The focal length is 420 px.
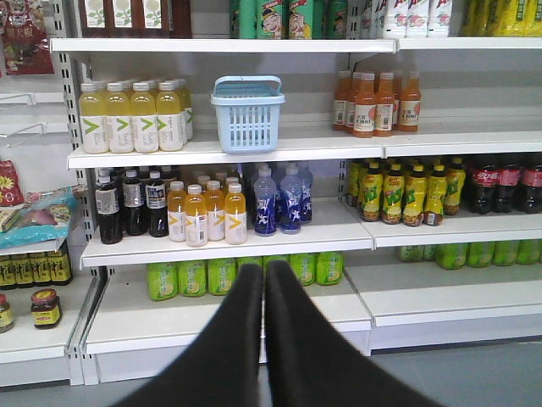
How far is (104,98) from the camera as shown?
1109mm

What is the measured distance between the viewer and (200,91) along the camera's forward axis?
1.451m

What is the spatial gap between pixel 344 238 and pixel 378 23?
26.33 inches

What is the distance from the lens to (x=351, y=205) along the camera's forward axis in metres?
1.574

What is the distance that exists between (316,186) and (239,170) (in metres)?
0.361

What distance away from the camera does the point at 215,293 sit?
1465mm

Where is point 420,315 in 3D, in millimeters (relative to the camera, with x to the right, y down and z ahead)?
(521, 415, 1366)

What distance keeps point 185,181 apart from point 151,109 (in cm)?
30.8

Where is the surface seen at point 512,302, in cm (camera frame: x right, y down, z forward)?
(85.6, 38.7, 142.6)

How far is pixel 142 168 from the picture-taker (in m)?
1.309

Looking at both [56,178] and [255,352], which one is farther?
[56,178]

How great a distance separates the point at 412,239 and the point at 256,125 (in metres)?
0.631

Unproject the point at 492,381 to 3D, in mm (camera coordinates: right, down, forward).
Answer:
(720, 598, 1302)

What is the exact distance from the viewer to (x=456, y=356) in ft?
4.618

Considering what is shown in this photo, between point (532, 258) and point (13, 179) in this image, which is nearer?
point (13, 179)

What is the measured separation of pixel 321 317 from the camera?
8.5cm

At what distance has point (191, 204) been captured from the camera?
4.001 feet

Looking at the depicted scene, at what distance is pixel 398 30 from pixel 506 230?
0.738 meters

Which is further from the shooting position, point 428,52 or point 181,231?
point 428,52

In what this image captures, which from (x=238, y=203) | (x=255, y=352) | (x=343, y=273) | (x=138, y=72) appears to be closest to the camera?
(x=255, y=352)

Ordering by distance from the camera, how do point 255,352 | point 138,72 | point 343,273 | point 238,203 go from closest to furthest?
1. point 255,352
2. point 238,203
3. point 138,72
4. point 343,273

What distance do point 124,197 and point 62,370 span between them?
1.769 feet

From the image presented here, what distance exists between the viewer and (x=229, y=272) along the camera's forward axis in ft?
4.706
